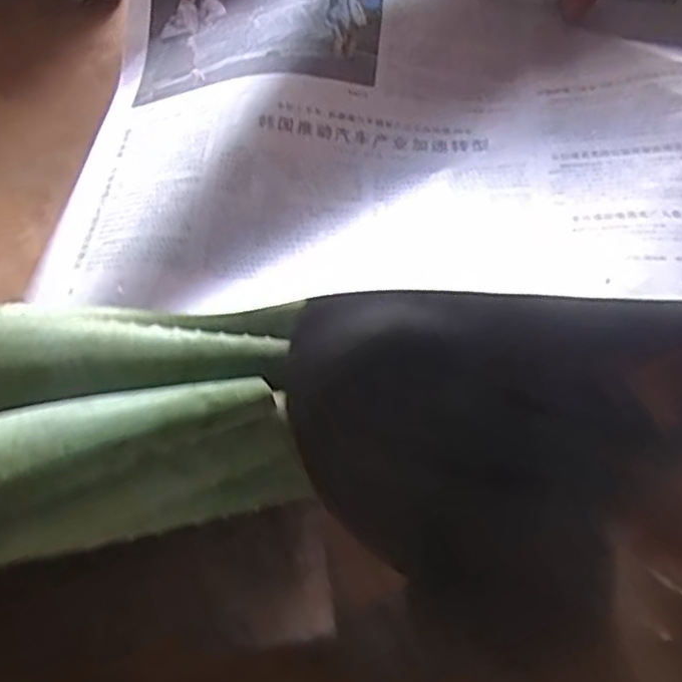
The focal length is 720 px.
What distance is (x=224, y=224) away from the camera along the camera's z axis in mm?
381

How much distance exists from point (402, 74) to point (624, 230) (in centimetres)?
15.6

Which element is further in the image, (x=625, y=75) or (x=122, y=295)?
(x=625, y=75)

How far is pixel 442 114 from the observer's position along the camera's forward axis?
419 mm

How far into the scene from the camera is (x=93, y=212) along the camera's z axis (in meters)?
0.403

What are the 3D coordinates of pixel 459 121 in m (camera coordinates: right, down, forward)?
(0.069, -0.130, 0.419)

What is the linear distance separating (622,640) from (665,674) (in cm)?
3.7

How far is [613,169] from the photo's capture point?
0.383 metres

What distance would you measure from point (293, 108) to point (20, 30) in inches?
41.66

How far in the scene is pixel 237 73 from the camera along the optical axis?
41.3 cm

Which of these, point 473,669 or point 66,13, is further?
point 66,13

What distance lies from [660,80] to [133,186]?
30.3 cm

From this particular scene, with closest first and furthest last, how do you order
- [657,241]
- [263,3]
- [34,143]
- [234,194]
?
[657,241], [234,194], [263,3], [34,143]

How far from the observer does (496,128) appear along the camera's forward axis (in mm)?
414

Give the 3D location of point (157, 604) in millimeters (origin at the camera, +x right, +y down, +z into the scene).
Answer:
(-148, 206, 587)

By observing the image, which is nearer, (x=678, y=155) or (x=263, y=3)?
(x=678, y=155)

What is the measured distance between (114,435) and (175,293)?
0.727 ft

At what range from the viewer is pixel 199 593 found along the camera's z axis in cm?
58.9

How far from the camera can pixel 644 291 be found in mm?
333

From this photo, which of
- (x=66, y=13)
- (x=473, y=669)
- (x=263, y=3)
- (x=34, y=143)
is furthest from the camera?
(x=66, y=13)

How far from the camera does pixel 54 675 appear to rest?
59.0 centimetres

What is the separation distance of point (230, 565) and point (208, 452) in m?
0.093

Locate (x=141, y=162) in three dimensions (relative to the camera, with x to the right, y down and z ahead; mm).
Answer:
(-118, -105, 402)
